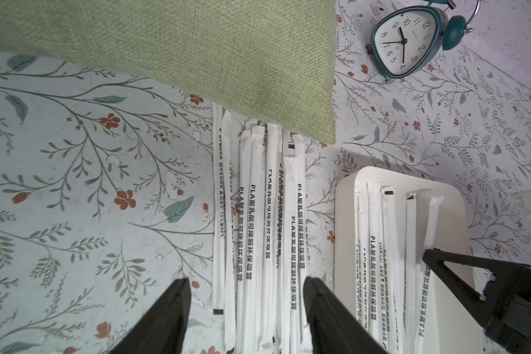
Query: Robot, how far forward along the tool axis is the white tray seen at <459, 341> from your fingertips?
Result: 72mm
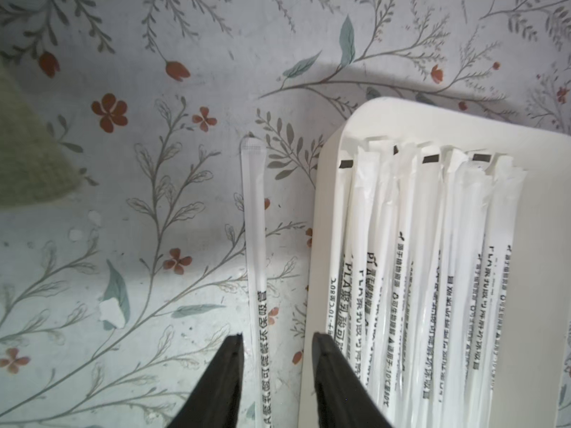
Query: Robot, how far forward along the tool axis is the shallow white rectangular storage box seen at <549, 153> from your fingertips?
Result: 97mm
